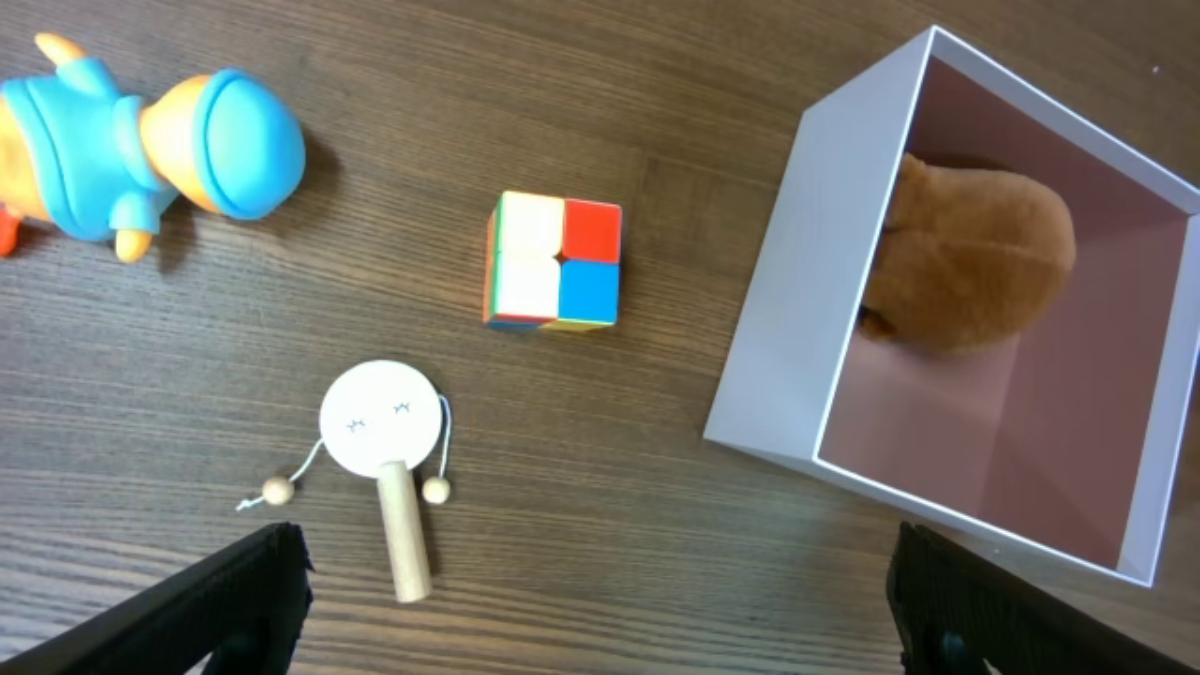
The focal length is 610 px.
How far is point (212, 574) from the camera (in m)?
0.074
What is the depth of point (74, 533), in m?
0.236
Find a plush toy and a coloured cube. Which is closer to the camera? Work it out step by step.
Plush toy: at (966, 254), depth ~ 27.6 cm
Coloured cube: at (555, 261), depth ~ 24.5 cm
Compare the depths: 24.5 < 27.6
Answer: coloured cube
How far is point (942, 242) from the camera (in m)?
0.278
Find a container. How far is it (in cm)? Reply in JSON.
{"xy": [803, 282], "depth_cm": 27.8}
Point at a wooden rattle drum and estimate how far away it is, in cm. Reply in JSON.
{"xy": [385, 422], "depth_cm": 26.1}
